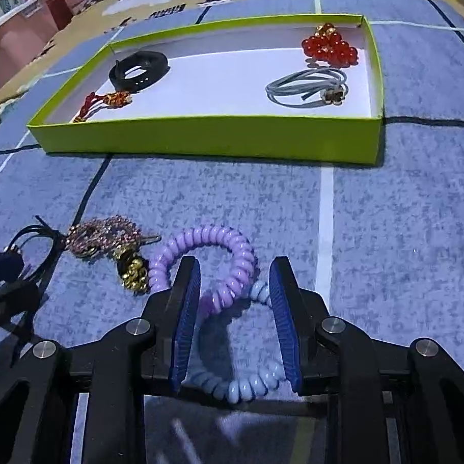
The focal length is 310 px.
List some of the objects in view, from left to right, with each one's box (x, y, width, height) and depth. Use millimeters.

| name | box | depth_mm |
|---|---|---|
| black cord bracelet | [7, 216, 58, 66] | 192 |
| green shallow box | [29, 14, 354, 150] | 239 |
| black cord bracelet | [109, 50, 60, 44] | 278 |
| purple coil hair tie | [148, 225, 108, 94] | 132 |
| light blue coil bracelet | [183, 281, 103, 123] | 105 |
| gray cord bracelet | [265, 67, 83, 41] | 201 |
| red bead bracelet | [302, 23, 56, 45] | 231 |

